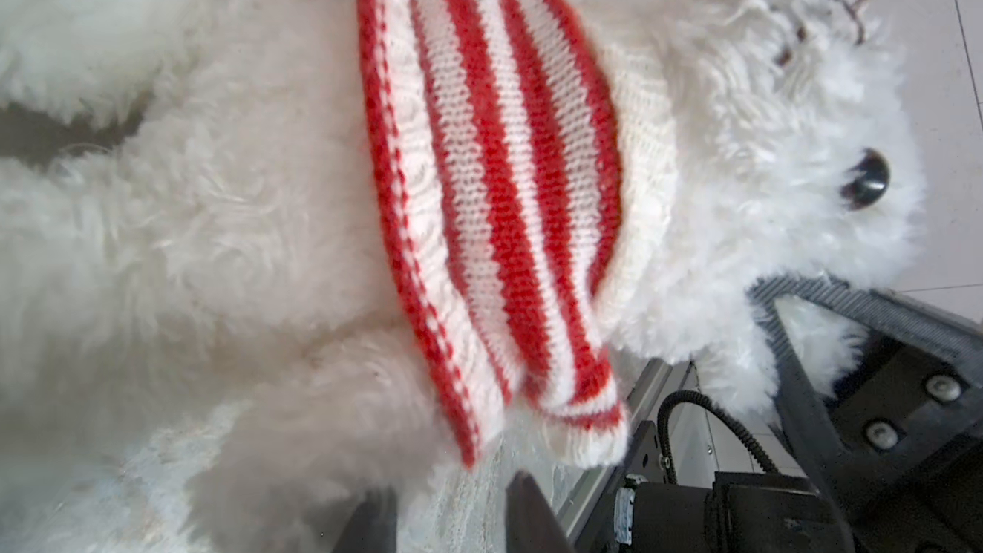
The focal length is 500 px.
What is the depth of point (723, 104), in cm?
11.2
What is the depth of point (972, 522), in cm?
13.7
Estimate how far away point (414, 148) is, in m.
0.10
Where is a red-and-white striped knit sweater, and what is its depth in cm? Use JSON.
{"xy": [491, 116], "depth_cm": 9.9}
